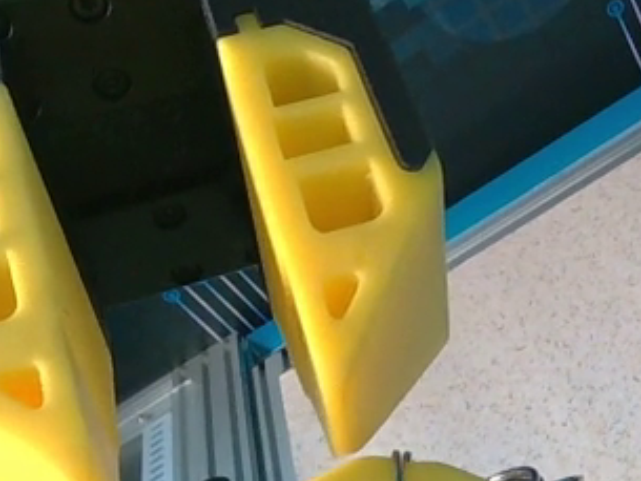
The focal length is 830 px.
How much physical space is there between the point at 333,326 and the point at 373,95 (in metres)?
0.038

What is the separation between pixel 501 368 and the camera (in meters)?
0.687

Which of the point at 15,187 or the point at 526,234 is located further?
the point at 526,234

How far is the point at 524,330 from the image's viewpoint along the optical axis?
2.291 feet

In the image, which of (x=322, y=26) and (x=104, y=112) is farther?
(x=104, y=112)

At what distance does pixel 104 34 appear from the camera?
145 millimetres

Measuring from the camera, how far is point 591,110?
0.832 m

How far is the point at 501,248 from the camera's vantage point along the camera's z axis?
0.777 metres

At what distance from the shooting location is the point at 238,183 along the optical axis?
170 millimetres

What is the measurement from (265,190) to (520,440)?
0.567 m

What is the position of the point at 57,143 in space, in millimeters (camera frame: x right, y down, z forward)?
(-48, -18, 155)

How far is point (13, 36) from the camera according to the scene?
0.141 meters

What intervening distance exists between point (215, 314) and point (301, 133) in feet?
2.634

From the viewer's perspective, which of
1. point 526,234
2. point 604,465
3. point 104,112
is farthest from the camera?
point 526,234

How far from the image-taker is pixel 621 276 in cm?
67.5

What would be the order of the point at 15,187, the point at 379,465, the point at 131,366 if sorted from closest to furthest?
the point at 379,465, the point at 15,187, the point at 131,366

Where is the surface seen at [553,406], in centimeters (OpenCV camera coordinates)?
(18.2, 12.9, 63.3)

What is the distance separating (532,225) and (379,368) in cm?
69.6

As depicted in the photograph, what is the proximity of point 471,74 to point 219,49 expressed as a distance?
0.691 metres

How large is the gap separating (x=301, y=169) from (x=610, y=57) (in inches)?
30.04

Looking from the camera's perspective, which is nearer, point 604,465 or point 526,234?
point 604,465

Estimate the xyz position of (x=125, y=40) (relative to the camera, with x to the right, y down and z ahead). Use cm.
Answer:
(-3.4, -3.5, 14.7)

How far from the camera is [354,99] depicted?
0.122m
